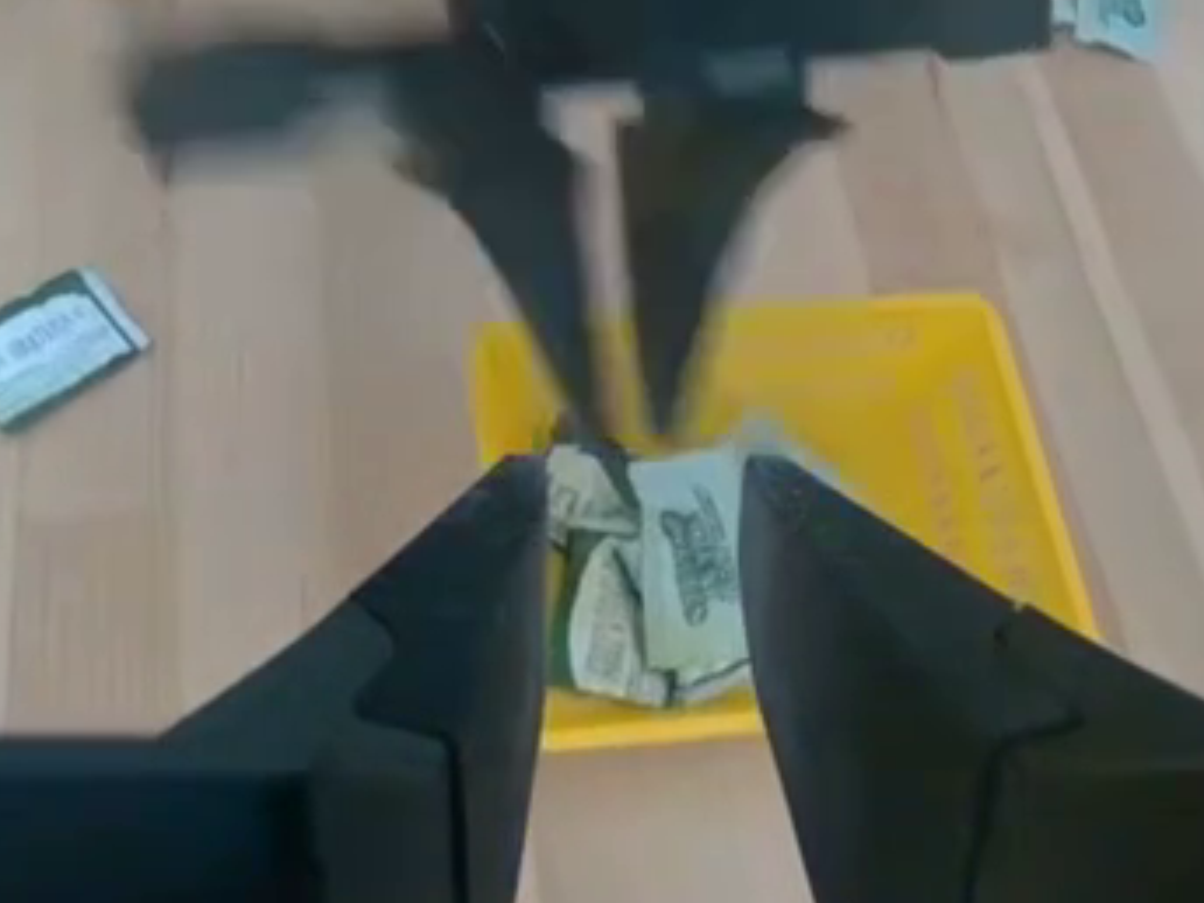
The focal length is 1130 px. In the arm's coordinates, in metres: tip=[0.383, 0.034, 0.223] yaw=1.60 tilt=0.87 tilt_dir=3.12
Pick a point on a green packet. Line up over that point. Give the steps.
Green packet: pixel (54, 341)
Going straight down, the gripper lands at: (515, 812)
Error right in the picture ≈ -0.149 m
Error up in the picture ≈ 0.135 m
Picture right, in the arm's axes = (cos(yaw), sin(yaw)) = (cos(1.60), sin(1.60)) = (-0.029, 1.000)
Picture up, in the arm's axes = (-sin(yaw), cos(yaw)) = (-1.000, -0.029)
Move = error right × picture right + error up × picture up = -0.149 × (-0.029, 1.000) + 0.135 × (-1.000, -0.029) = (-0.131, -0.153) m
Target = tip + move = (0.383, 0.034) + (-0.131, -0.153) = (0.252, -0.119) m
Distance to move = √((-0.131)² + (-0.153)²) = 0.201 m
Lined up already (within 0.02 m)? 0.201 ≥ 0.02, so no
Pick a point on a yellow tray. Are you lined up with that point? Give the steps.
Yellow tray: pixel (876, 372)
Going straight down, the gripper lands at: (515, 812)
Error right in the picture ≈ 0.109 m
Error up in the picture ≈ 0.124 m
Picture right, in the arm's axes = (cos(yaw), sin(yaw)) = (cos(1.60), sin(1.60)) = (-0.029, 1.000)
Picture up, in the arm's axes = (-sin(yaw), cos(yaw)) = (-1.000, -0.029)
Move = error right × picture right + error up × picture up = 0.109 × (-0.029, 1.000) + 0.124 × (-1.000, -0.029) = (-0.127, 0.105) m
Target = tip + move = (0.383, 0.034) + (-0.127, 0.105) = (0.256, 0.139) m
Distance to move = √((-0.127)² + 0.105²) = 0.165 m
Lined up (within 0.02 m)? 0.165 ≥ 0.02, so no
